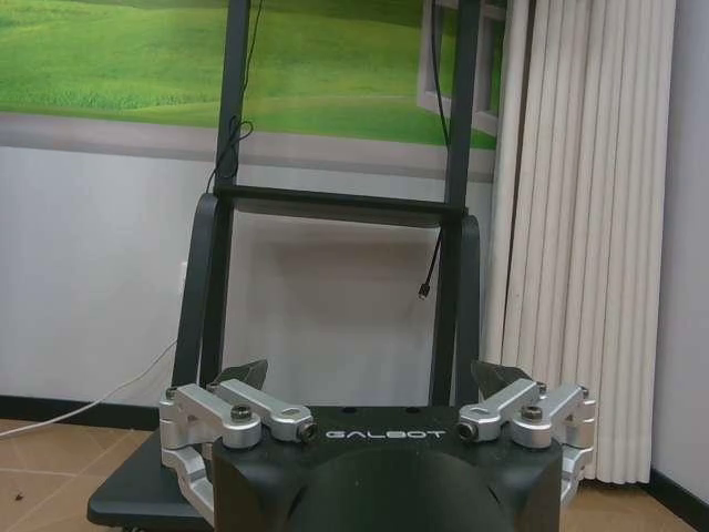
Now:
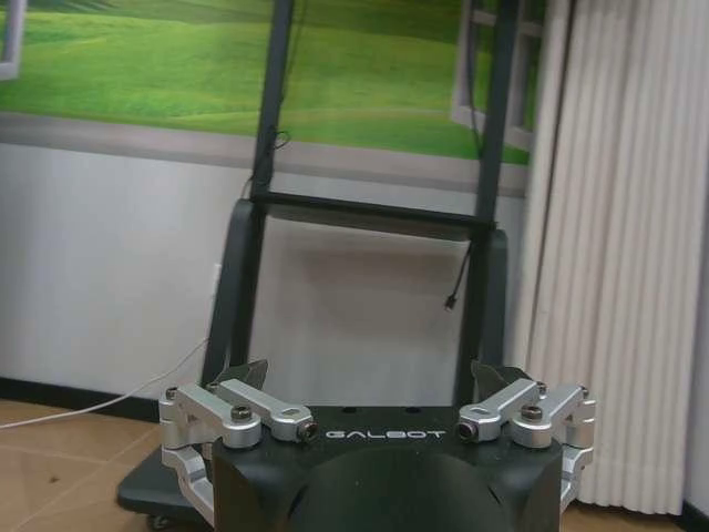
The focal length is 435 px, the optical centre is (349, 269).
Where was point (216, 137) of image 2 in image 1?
[176, 130]
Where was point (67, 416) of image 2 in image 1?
[32, 428]
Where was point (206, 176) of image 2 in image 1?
[168, 171]
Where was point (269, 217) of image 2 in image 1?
[236, 211]
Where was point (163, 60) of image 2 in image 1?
[114, 48]
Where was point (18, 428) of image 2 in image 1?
out of view
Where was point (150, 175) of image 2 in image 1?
[107, 171]
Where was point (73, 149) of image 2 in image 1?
[21, 145]
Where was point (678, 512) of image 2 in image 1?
[647, 480]
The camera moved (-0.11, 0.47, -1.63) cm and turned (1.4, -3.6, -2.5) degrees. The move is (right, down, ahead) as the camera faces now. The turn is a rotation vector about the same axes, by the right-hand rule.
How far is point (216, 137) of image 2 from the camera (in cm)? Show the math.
Same point in image 1: (176, 130)
Lens distortion: small
Without the rotation = (176, 130) rotated by (-1.4, 3.6, 2.5) degrees = (214, 138)
Parallax in x = 214 − 216 = -2 px, too small to triangulate
Depth by eye ≈ 113.1 cm
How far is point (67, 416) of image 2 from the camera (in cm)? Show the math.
Same point in image 1: (32, 428)
Lens distortion: small
Without the rotation = (32, 428) rotated by (-1.4, 3.6, 2.5) degrees = (63, 420)
Parallax in x = 63 − 67 = -4 px, too small to triangulate
Depth by eye ≈ 108.8 cm
